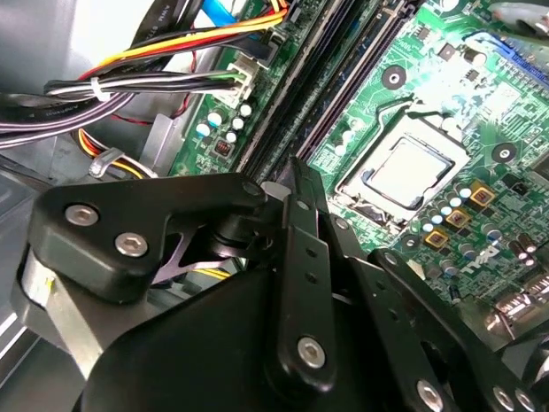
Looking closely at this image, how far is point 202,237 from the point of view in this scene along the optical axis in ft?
0.364

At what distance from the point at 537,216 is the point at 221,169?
19.2 cm

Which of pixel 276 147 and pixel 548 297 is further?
pixel 548 297

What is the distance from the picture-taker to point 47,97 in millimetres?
140

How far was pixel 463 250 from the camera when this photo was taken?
0.225m

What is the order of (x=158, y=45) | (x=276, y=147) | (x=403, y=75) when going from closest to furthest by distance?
(x=158, y=45), (x=403, y=75), (x=276, y=147)

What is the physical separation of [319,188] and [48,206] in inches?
4.02

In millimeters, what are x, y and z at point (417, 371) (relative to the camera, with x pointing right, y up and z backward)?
(29, -33, -70)

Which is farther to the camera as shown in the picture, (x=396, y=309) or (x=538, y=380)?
(x=538, y=380)

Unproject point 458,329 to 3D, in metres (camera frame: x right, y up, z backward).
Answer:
(0.051, -0.034, -0.097)

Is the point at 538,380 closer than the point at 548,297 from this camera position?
Yes

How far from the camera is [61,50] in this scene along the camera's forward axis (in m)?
0.208

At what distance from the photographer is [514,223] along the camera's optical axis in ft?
0.697

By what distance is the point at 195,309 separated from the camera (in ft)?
0.226

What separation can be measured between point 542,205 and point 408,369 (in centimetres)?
19.0

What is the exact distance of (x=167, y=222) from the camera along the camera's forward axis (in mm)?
84

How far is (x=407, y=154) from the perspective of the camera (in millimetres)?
192

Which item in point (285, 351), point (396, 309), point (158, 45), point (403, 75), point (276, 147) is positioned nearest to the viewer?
point (285, 351)

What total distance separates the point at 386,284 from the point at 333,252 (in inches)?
0.85

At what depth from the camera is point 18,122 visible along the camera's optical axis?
0.134 m

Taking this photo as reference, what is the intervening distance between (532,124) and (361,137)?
0.087m

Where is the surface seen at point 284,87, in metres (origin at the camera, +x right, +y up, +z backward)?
(0.005, 0.061, -0.179)

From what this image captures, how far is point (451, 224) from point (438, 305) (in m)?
0.127
